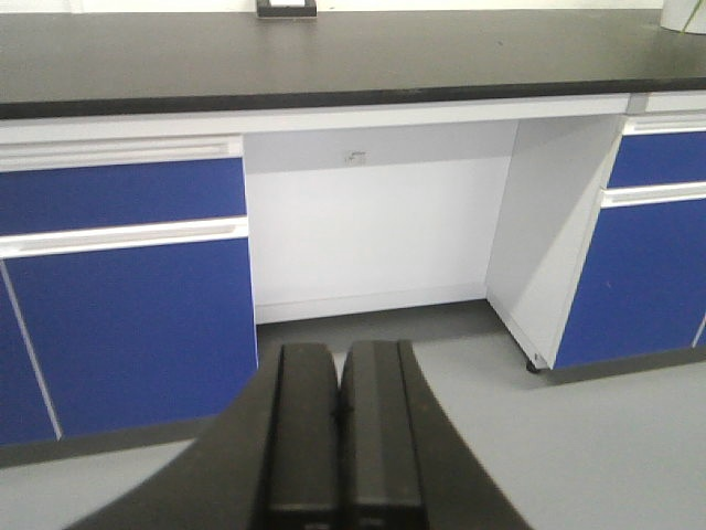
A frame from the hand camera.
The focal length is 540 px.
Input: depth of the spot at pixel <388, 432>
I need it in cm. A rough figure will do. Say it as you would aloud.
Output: Nine centimetres.
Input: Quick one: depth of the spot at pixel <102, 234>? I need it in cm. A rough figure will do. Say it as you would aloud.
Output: Eighty-nine centimetres.
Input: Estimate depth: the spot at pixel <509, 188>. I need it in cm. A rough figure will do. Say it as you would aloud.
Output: One hundred forty-one centimetres.
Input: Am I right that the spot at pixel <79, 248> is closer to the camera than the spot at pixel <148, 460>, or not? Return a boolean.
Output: True
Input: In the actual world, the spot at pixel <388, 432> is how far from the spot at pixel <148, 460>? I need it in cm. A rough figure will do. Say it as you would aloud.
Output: One hundred twenty-two centimetres.
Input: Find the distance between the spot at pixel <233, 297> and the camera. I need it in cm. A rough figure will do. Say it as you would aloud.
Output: One hundred centimetres.
